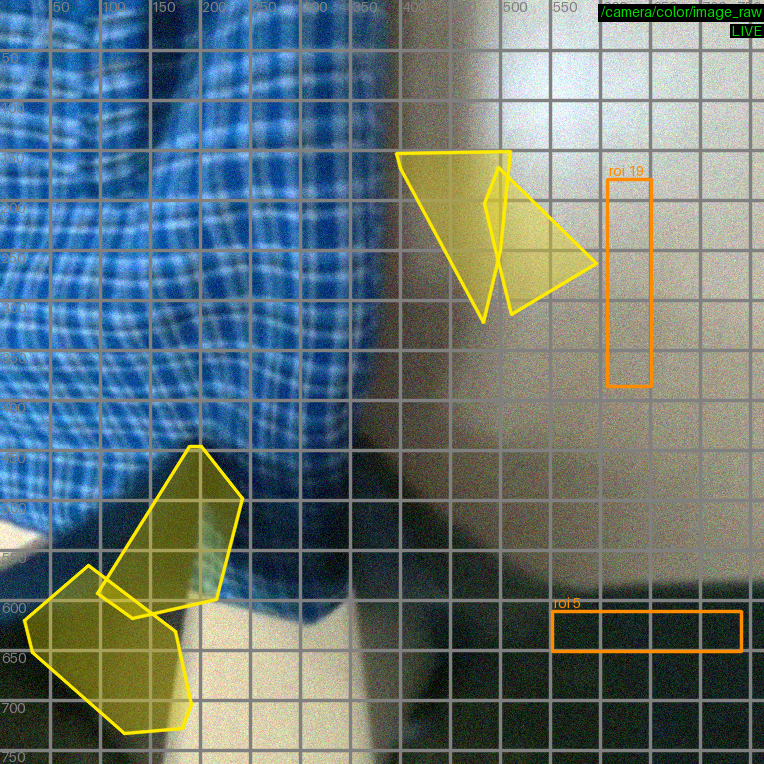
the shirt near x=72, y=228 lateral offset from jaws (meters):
0.042 left
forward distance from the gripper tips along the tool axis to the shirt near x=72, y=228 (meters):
0.039
